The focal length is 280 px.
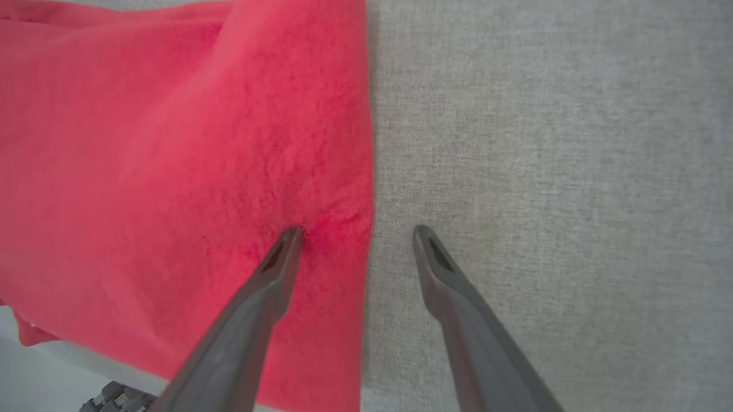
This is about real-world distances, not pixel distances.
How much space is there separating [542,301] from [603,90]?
0.222ft

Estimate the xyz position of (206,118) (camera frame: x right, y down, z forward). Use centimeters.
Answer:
(-6.1, -3.3, 10.8)

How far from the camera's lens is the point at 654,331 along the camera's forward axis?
0.269 ft

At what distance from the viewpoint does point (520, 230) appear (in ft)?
0.298

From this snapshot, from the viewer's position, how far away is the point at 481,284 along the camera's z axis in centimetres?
9.4

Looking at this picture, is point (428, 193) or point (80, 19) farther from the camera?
point (80, 19)

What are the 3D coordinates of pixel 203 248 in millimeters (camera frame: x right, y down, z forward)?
(-68, 18, 117)

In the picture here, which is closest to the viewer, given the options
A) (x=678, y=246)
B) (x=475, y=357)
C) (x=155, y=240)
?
(x=475, y=357)

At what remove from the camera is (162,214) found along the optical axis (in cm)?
11.6

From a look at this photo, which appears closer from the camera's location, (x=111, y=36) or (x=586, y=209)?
(x=586, y=209)

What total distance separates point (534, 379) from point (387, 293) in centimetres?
5.7

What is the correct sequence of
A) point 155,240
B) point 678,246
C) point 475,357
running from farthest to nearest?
point 155,240
point 678,246
point 475,357

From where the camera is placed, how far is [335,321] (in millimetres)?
108

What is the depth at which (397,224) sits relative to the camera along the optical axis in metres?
0.100

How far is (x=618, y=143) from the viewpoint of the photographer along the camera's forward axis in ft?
0.268

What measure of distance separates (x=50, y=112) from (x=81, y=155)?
0.034 metres

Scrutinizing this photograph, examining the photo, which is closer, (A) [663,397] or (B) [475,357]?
(B) [475,357]

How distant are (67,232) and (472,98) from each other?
0.634 feet

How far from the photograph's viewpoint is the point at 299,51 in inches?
3.92

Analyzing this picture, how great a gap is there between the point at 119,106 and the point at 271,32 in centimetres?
8.7

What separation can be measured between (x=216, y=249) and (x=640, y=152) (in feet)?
0.499

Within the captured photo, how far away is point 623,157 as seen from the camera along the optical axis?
8.2cm

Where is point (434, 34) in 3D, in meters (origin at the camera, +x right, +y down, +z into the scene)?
(0.023, -0.057, 0.094)
